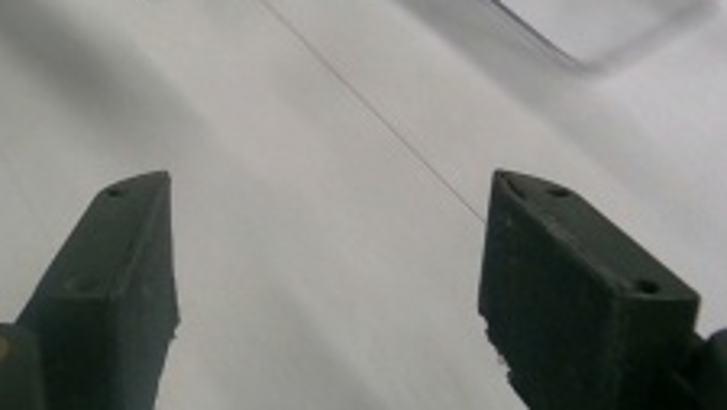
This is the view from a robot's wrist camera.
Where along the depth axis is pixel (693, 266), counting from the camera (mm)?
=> 179 millimeters
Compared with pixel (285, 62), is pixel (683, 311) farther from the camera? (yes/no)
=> no
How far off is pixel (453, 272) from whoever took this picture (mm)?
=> 173 millimeters
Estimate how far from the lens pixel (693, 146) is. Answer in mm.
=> 199 millimeters
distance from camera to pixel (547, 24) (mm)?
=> 218 millimeters
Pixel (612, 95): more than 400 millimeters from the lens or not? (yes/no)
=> no
